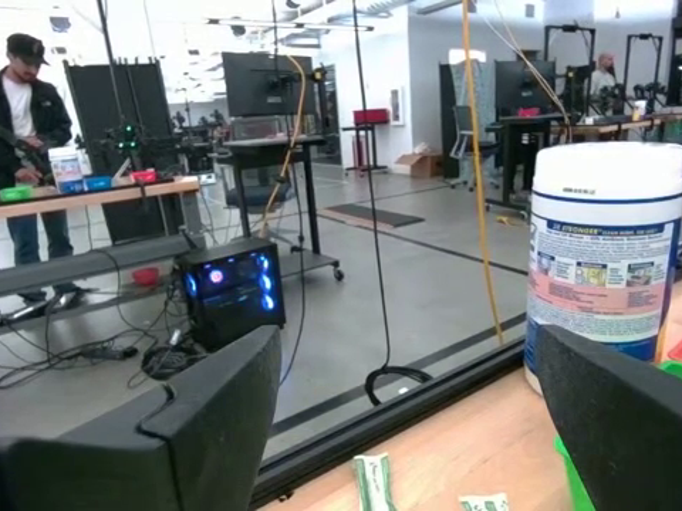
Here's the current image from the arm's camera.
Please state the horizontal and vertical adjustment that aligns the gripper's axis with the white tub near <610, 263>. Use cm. 16.4 centimeters to the right; 5.7 centimeters down.
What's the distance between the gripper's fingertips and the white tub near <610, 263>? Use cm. Approx. 27.2 centimeters.
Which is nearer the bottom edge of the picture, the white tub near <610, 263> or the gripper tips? The gripper tips.
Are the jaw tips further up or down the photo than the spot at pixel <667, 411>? Up.
